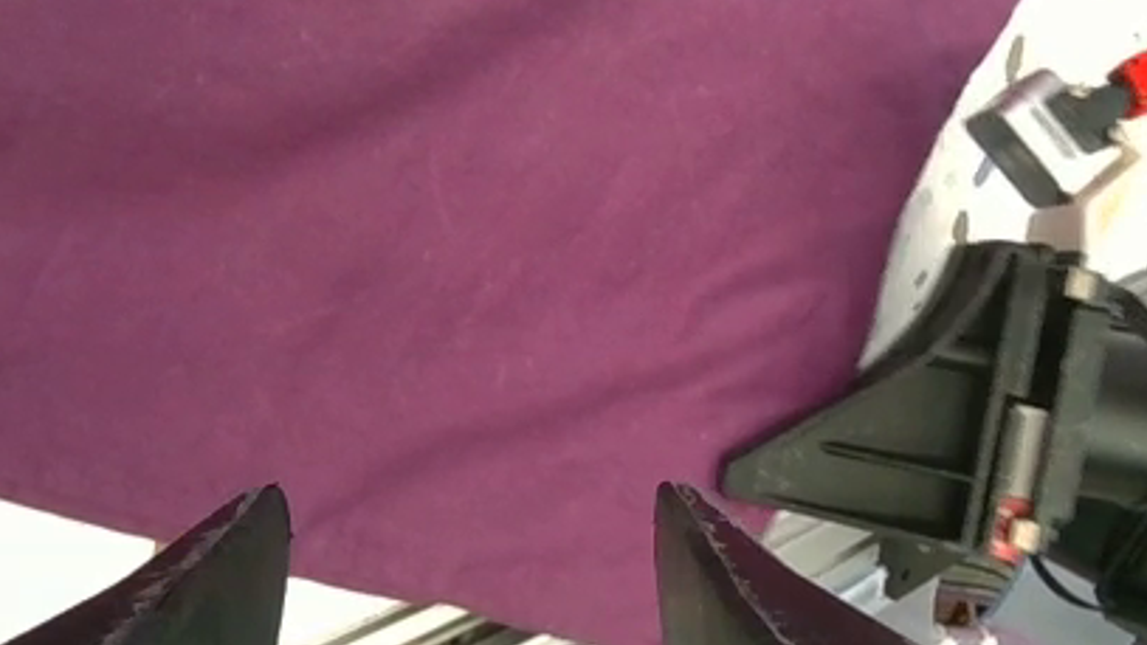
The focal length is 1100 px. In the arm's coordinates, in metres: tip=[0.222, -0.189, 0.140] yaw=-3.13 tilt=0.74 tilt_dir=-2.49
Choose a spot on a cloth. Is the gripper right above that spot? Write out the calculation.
Cloth: pixel (376, 80)
Where the gripper would land: (149, 229)
Error right in the picture ≈ 0.058 m
Error up in the picture ≈ 0.026 m
Picture right, in the arm's axes = (cos(yaw), sin(yaw)) = (cos(-3.13), sin(-3.13)) = (-1.000, -0.012)
Picture up, in the arm's axes = (-sin(yaw), cos(yaw)) = (0.012, -1.000)
Move = error right × picture right + error up × picture up = 0.058 × (-1.000, -0.012) + 0.026 × (0.012, -1.000) = (-0.058, -0.027) m
Goal = tip + move = (0.222, -0.189) + (-0.058, -0.027) = (0.164, -0.216) m
Length of the move = √((-0.058)² + (-0.027)²) = 0.064 m
Lined up (within 0.02 m)? 0.064 ≥ 0.02, so no
